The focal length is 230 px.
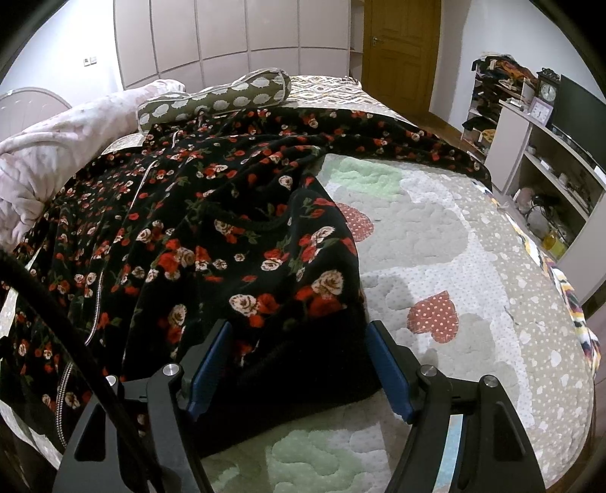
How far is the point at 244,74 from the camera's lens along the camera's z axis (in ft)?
4.80

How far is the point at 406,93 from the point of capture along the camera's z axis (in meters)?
2.05

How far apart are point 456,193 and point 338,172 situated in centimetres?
16.7

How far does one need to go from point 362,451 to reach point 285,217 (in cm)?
18.2

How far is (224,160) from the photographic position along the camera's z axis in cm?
25.5

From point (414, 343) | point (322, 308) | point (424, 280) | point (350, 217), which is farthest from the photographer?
point (350, 217)

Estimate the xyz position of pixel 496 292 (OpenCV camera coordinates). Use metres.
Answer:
(0.184, 0.030, 0.158)

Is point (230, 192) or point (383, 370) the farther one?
point (230, 192)

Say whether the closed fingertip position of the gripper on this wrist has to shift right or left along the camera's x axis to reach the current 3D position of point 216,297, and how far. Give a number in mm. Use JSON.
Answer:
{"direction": "left", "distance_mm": 52}

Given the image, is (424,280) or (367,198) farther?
(367,198)

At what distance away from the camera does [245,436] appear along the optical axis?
10.4 centimetres

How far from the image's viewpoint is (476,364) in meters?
0.12

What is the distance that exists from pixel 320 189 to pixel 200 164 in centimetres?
15.2

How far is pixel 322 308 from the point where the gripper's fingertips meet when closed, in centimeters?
2.7

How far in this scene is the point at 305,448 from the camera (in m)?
0.10

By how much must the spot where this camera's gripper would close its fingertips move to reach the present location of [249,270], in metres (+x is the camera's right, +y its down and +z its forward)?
(-0.036, -0.030, 0.033)

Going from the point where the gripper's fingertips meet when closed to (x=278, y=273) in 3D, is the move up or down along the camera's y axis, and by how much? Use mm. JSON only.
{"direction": "up", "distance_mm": 28}

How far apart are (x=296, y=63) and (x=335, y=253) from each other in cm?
209.9

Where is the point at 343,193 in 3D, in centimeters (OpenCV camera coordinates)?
(4.9, -7.3, 24.4)

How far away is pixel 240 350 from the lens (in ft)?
0.39

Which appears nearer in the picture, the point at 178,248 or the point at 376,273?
the point at 178,248

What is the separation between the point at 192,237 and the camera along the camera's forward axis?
0.505 ft

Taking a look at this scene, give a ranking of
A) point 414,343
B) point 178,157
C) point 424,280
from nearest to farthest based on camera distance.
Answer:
point 414,343
point 424,280
point 178,157

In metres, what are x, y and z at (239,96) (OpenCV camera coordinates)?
(-0.149, -0.407, 0.457)

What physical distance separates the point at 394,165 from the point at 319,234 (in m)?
0.21

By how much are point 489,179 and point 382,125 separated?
22.8 centimetres

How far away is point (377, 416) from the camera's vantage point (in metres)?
0.11
